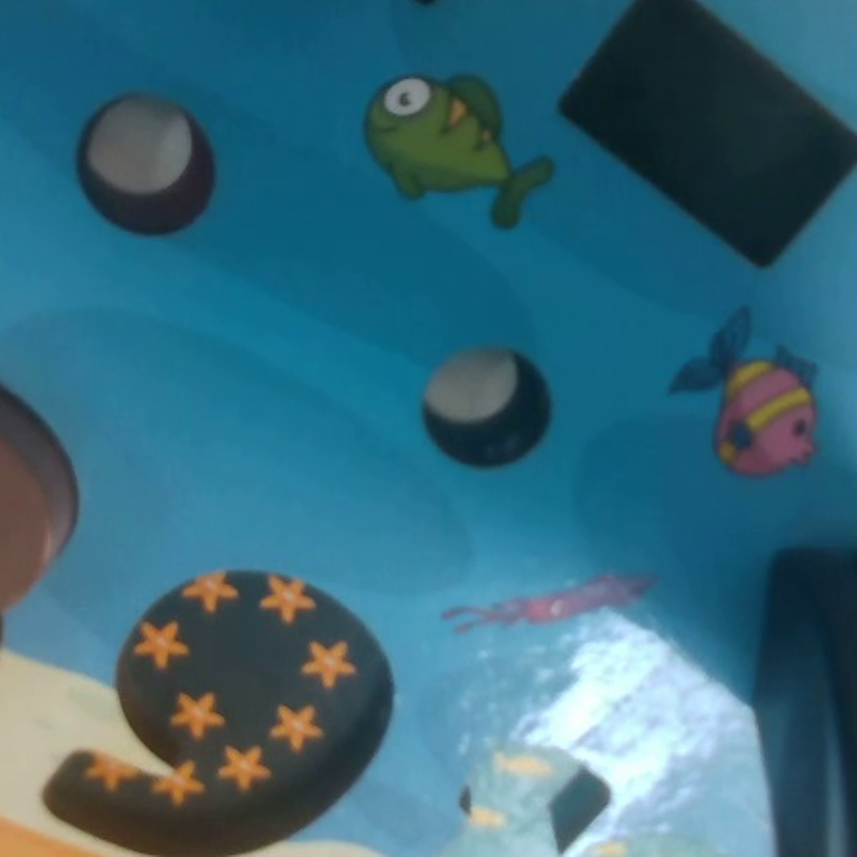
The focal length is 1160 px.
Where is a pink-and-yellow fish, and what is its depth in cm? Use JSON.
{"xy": [759, 410], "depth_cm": 12.4}
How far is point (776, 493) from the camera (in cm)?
12.7
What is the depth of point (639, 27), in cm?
11.2
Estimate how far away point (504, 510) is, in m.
0.128
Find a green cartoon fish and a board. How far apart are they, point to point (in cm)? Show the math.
Green cartoon fish: pixel (441, 134), depth ≈ 11.5 cm
Board: pixel (276, 452), depth ≈ 12.6 cm
Difference across the image ≈ 3.6 cm
Depth difference = 12.6 - 11.5 = 1.1 cm
Total distance = √(difference across the image² + depth difference²) = √(3.6² + 1.1²) = 3.8 cm
